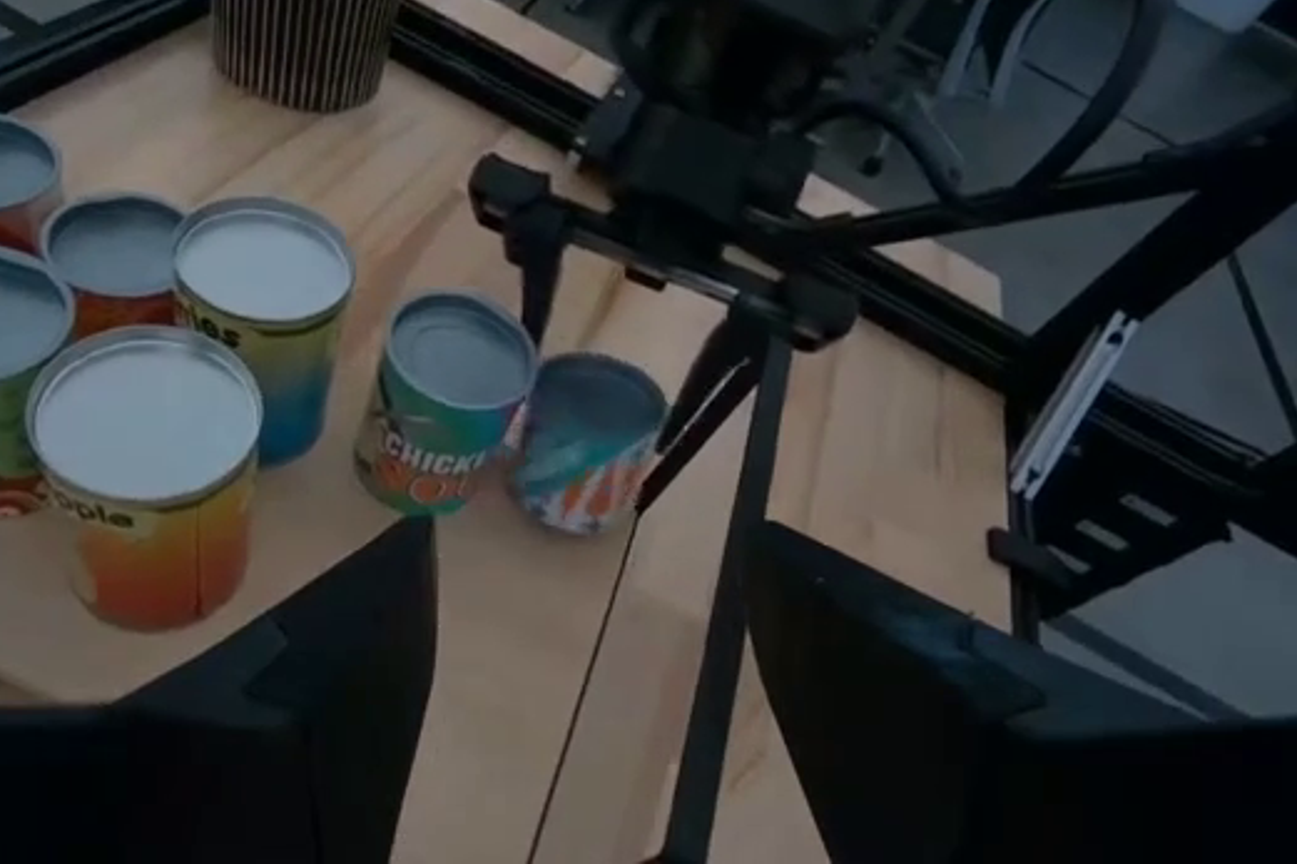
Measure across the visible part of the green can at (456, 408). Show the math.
Real size ~ 5.7 cm
Edges: (376, 384), (509, 424)
Size in pixels = sqrt((509 - 376)**2 + (424 - 384)**2) = 139 px
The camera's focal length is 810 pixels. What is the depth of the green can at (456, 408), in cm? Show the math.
Distance from the camera = focal length * real size / size in pixels = 810 * 5.7 / 139 = 33.2 cm
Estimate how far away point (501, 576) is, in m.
0.38
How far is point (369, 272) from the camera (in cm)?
52.7
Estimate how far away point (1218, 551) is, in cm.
207.8
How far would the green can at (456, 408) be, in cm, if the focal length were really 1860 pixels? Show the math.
Distance from the camera = focal length * real size / size in pixels = 1860 * 5.7 / 139 = 76.3 cm
